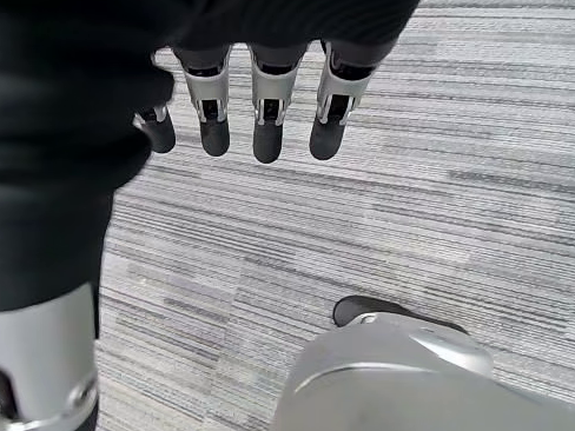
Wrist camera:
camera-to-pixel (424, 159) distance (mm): 603
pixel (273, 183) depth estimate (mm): 646
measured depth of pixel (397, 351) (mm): 236
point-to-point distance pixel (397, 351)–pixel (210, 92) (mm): 185
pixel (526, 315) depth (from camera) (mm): 543
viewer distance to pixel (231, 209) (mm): 660
